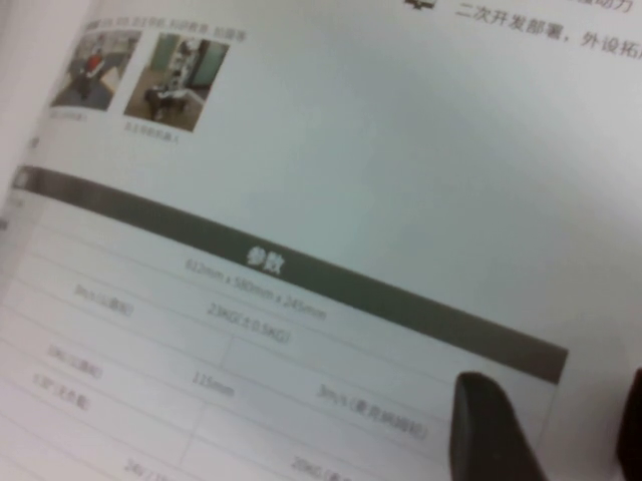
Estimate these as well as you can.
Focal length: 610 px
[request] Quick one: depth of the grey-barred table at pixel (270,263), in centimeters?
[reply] Close to 14.1 centimeters.
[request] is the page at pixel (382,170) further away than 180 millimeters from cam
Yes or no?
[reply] No
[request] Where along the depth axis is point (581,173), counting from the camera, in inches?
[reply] Around 5.2 inches.
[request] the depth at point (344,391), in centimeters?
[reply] I'd say 13.0 centimeters.
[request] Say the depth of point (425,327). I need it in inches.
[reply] About 5.1 inches from the camera.
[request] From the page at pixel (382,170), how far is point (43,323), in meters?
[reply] They're about 0.093 meters apart.
